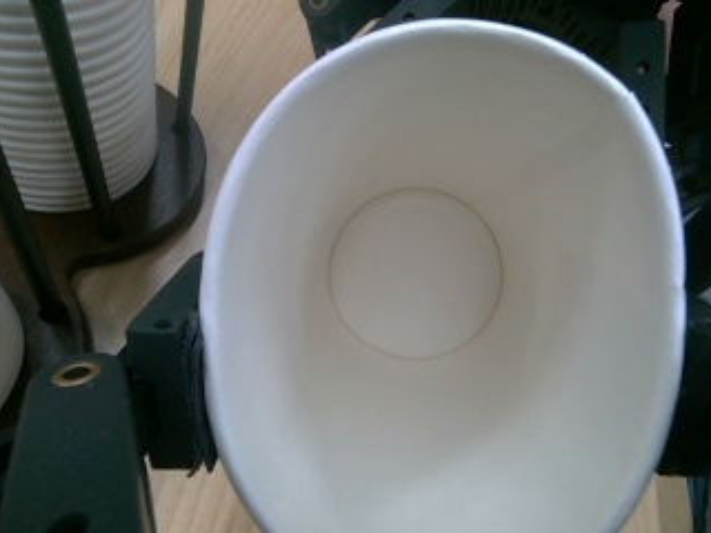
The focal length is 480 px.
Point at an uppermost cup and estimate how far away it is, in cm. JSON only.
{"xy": [445, 300], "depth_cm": 13.6}
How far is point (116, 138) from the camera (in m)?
0.17
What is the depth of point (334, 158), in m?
0.09
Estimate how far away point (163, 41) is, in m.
0.27
